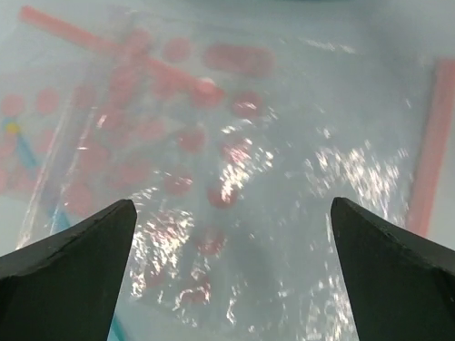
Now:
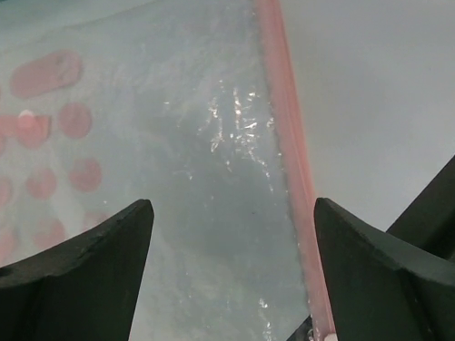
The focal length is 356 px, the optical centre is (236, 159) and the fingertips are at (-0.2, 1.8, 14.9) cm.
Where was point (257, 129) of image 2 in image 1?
[397, 178]
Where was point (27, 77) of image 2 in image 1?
[222, 54]
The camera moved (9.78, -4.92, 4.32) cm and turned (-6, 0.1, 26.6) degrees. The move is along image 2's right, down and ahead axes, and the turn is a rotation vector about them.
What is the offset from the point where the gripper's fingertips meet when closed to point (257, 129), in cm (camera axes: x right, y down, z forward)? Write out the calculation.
Match in image 1: (397, 178)
Lens distortion: small
With the camera's turn undone = (397, 178) rotated by (6, -0.1, -26.6) degrees = (381, 67)
Parallax in x = 381 − 257 = 124 px
Pixels from centre = 381 − 236 = 145 px
Depth = (focal length × move right − pixels from centre × move ahead) ÷ parallax = (356 × 9.78 − 145 × 4.32) ÷ 124 = (3481.68 − 626.4) ÷ 124 = 2855.28 ÷ 124 = 23.0 cm
Right of the camera = (x − centre x) × depth ÷ focal length = (257 − 236) × 23.0 ÷ 356 = 1.4 cm
Down from the camera = (y − centre y) × depth ÷ focal length = (129 − 159) × 23.0 ÷ 356 = -1.9 cm
Offset = (right, down, depth) − fingertips = (1.4, -1.9, 23.0) − (-0.2, 1.8, 14.9) = (1.6, -3.7, 8.1) cm
Between the fingers? no
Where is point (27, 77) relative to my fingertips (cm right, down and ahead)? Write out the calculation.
Match in image 1: (222, 54)
Lens distortion: small
With the camera's turn undone = (222, 54) rotated by (6, -0.1, -26.6) degrees = (165, 32)
Parallax in x = 165 − 27 = 138 px
Pixels from centre = 165 − 236 = -71 px
Depth = (focal length × move right − pixels from centre × move ahead) ÷ parallax = (356 × 9.78 − (-71) × 4.32) ÷ 138 = (3481.68 − (-306.72)) ÷ 138 = 3788.4 ÷ 138 = 27.5 cm
Right of the camera = (x − centre x) × depth ÷ focal length = (27 − 236) × 27.5 ÷ 356 = -16.1 cm
Down from the camera = (y − centre y) × depth ÷ focal length = (77 − 159) × 27.5 ÷ 356 = -6.3 cm
Offset = (right, down, depth) − fingertips = (-16.1, -6.3, 27.5) − (-0.2, 1.8, 14.9) = (-15.9, -8.1, 12.6) cm
Between the fingers? no
